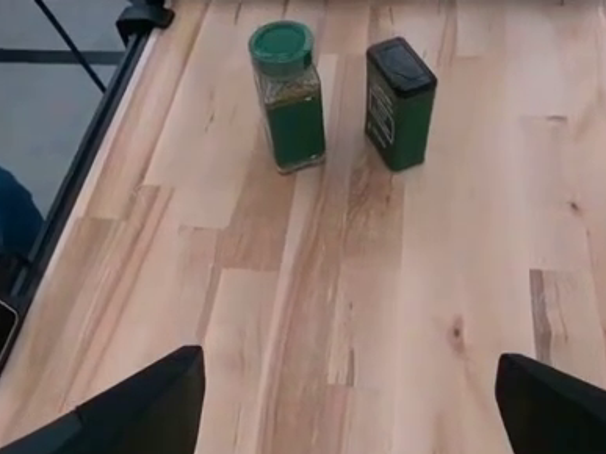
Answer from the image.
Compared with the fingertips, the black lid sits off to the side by 5.1 cm to the right.
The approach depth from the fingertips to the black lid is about 30.4 cm.
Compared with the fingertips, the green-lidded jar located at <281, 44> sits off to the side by 2.8 cm to the left.
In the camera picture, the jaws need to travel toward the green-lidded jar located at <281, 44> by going up.
